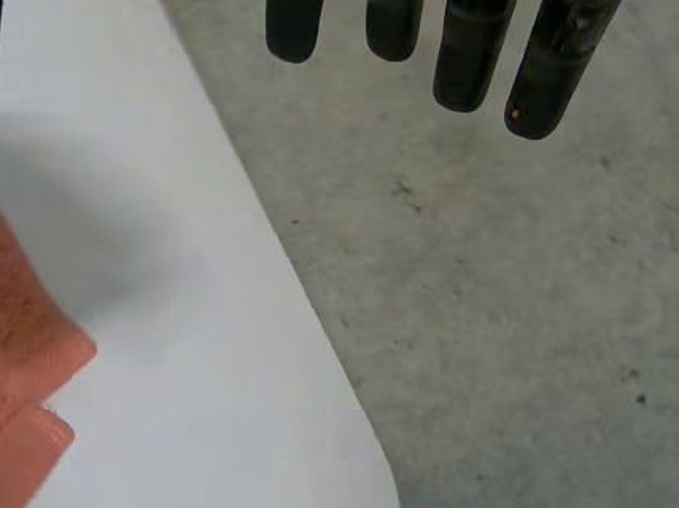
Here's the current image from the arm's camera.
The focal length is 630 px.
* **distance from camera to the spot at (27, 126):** 24cm
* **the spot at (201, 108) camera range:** 47cm
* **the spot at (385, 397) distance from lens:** 54cm
